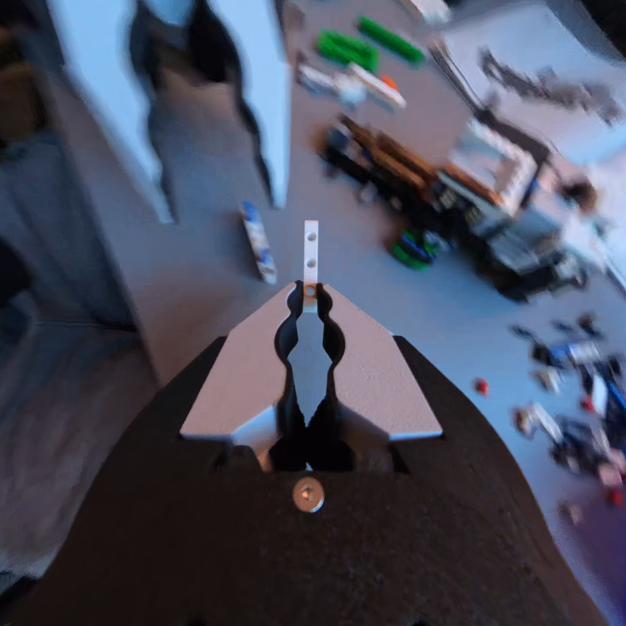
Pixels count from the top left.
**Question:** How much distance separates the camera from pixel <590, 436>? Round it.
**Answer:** about 20 centimeters

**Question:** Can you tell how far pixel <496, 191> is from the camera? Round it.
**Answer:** about 16 centimeters

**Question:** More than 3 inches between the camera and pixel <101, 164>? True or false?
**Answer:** true

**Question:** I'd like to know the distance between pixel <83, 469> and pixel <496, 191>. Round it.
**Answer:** about 41 centimeters

